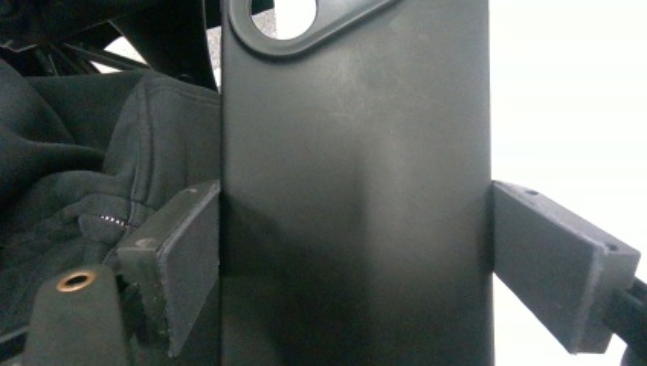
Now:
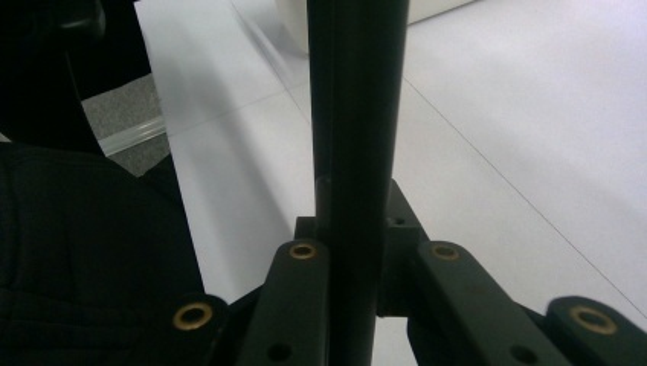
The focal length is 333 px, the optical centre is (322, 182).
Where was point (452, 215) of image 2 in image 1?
hidden
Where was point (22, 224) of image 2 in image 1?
[155, 149]
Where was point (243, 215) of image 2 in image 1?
hidden
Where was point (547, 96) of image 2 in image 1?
out of view
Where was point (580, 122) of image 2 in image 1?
out of view
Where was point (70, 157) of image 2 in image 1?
[195, 92]
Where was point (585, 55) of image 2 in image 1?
out of view
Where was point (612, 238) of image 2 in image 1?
out of view
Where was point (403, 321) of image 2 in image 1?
hidden
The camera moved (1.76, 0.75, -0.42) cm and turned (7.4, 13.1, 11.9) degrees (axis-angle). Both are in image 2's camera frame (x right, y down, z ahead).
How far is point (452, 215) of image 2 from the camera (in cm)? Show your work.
Match in image 1: hidden, so can't triangulate
Depth by eye ≈ 20.9 cm
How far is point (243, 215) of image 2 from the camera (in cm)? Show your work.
Match in image 1: hidden, so can't triangulate
Depth by eye ≈ 22.7 cm
